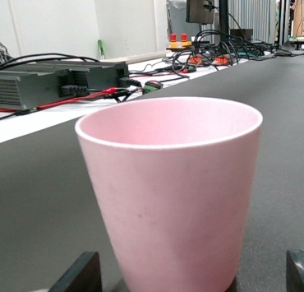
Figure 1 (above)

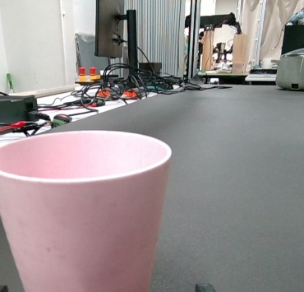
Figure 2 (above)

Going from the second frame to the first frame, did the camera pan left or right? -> Left
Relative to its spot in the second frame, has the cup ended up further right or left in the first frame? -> Right
